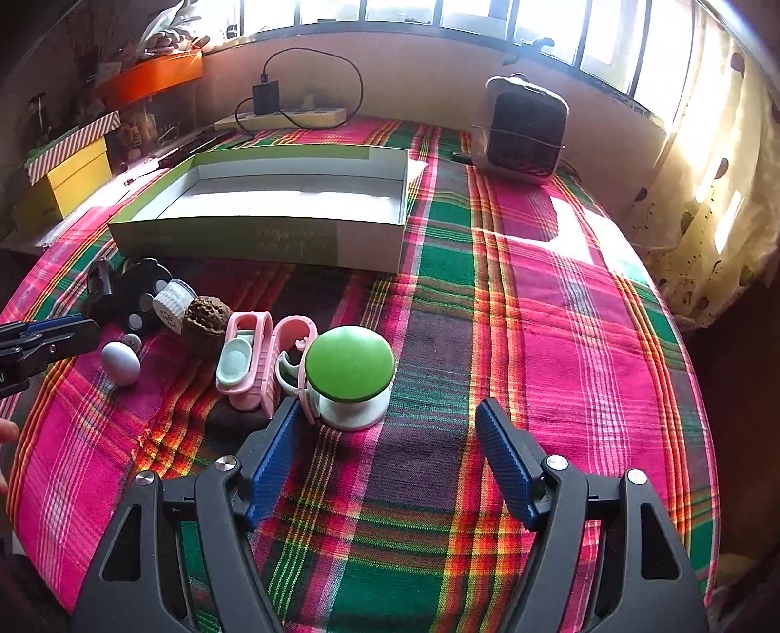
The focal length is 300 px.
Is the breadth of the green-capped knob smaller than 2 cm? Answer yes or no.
No.
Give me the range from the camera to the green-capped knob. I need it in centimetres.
10.9
